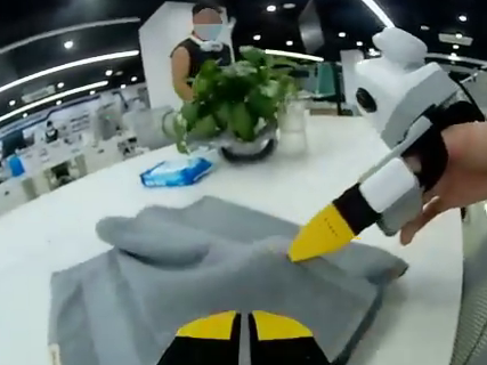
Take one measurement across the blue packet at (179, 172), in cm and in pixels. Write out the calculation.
True span ≈ 18.4 cm
Edges: (140, 178), (211, 168)
Apparent span = √((211 - 140)² + (178 - 168)²) = 72 px
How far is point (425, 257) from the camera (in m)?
0.22
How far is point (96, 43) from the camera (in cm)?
309.7
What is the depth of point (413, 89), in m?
0.11
